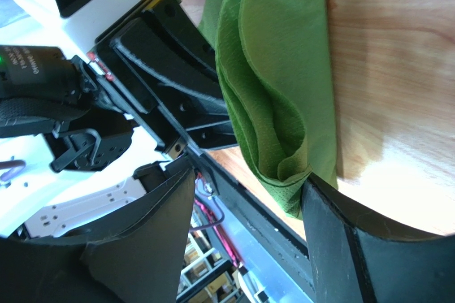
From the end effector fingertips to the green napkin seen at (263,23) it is 3 in.
